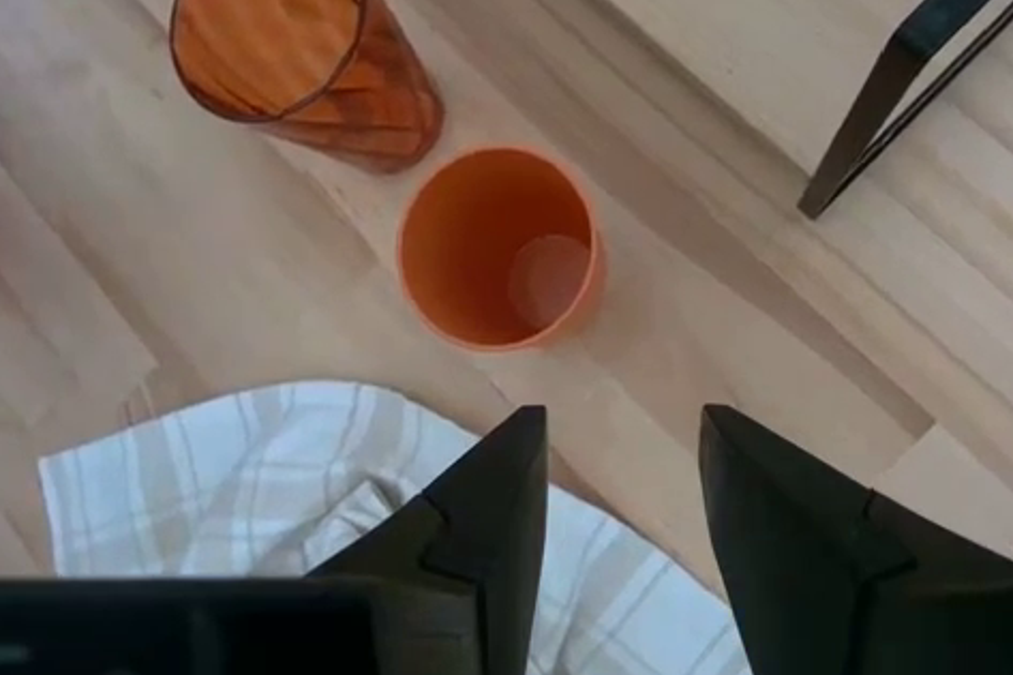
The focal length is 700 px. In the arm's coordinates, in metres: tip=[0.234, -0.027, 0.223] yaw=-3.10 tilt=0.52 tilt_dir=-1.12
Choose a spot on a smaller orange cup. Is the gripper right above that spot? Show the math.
Smaller orange cup: pixel (500, 245)
Spot straight below the gripper: (700, 406)
Offset right in the image ≈ -0.094 m
Offset up in the image ≈ 0.077 m
Image right, in the arm's axes = (cos(yaw), sin(yaw)) = (cos(-3.10), sin(-3.10)) = (-0.999, -0.042)
Image up, in the arm's axes = (-sin(yaw), cos(yaw)) = (0.042, -0.999)
Move = offset right * image right + offset up * image up = -0.094 * (-0.999, -0.042) + 0.077 * (0.042, -0.999) = (0.097, -0.073) m
Goal = tip + move = (0.234, -0.027) + (0.097, -0.073) = (0.331, -0.100) m
Length of the move = sqrt(0.097^2 + (-0.073)^2) = 0.121 m
Lined up (within 0.02 m)? 0.121 >= 0.02, so no
